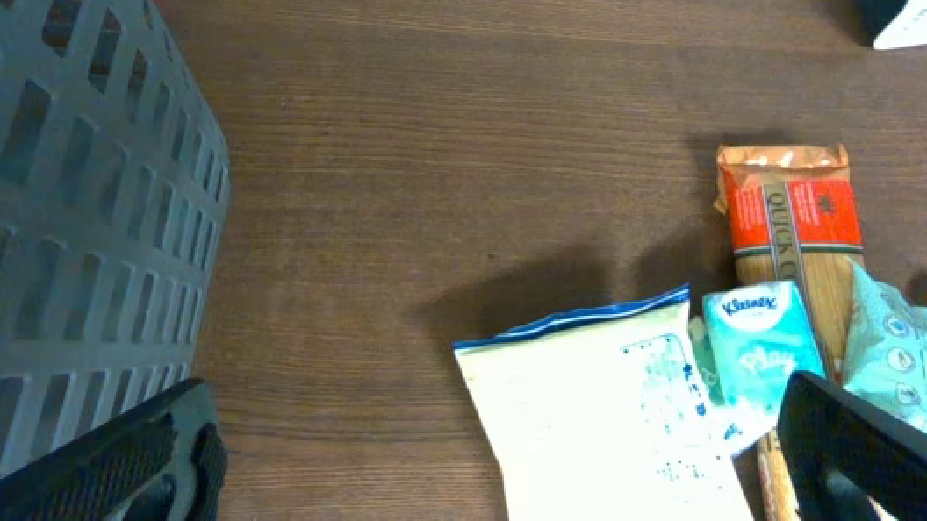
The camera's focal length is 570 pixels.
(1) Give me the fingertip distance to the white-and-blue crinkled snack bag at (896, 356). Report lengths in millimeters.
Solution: Measured at the fingertips, my distance to the white-and-blue crinkled snack bag at (896, 356) is 309 mm.
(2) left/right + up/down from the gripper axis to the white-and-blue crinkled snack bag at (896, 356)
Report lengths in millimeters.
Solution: The alignment correction needed for the white-and-blue crinkled snack bag at (896, 356) in the gripper's frame is 217 mm right and 138 mm down.
